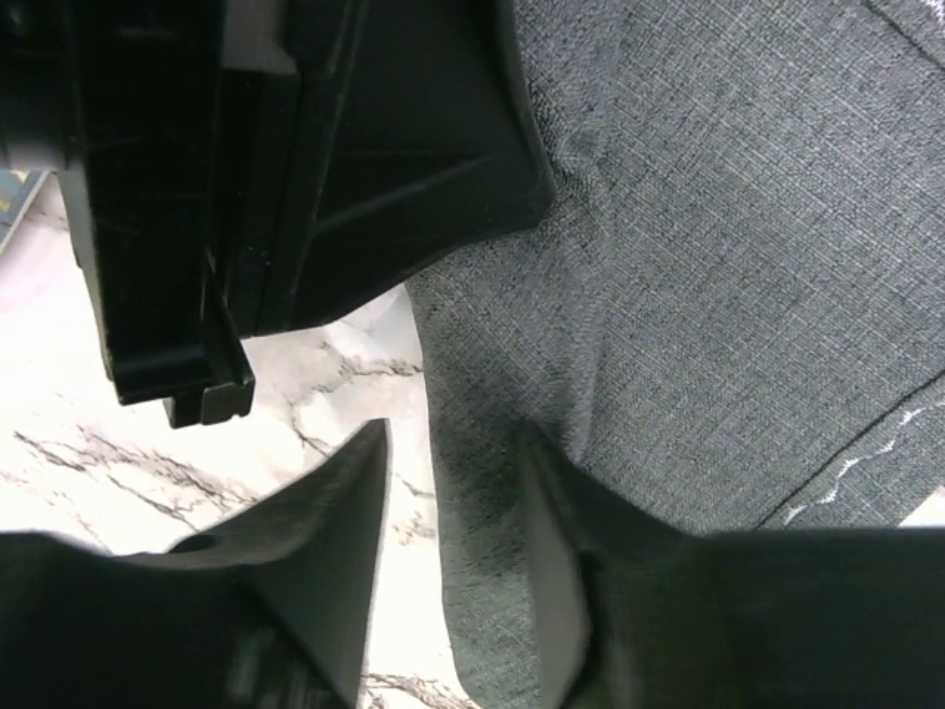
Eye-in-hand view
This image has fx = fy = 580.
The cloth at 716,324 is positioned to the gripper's right.
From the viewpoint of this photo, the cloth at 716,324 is 7 inches away.
